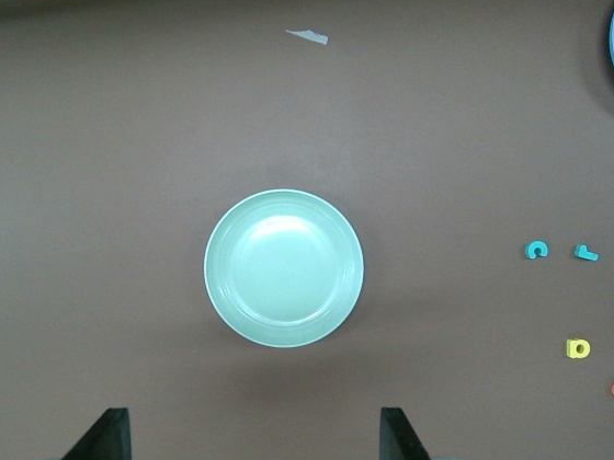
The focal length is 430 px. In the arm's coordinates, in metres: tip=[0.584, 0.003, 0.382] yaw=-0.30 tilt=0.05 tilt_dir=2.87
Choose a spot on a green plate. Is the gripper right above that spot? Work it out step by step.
Green plate: at (283, 260)
Where the gripper would land: (289, 278)
Offset right in the picture ~ -0.007 m
Offset up in the picture ~ 0.024 m
Picture right, in the arm's axes = (cos(yaw), sin(yaw)) = (cos(-0.30), sin(-0.30)) = (0.955, -0.296)
Picture up, in the arm's axes = (-sin(yaw), cos(yaw)) = (0.296, 0.955)
Move = offset right * picture right + offset up * picture up = -0.007 * (0.955, -0.296) + 0.024 * (0.296, 0.955) = (0.000, 0.025) m
Goal = tip + move = (0.584, 0.003) + (0.000, 0.025) = (0.584, 0.028) m
Length of the move = sqrt(0.000**2 + 0.025**2) = 0.025 m
Lined up (within 0.02 m)? 0.025 >= 0.02, so no
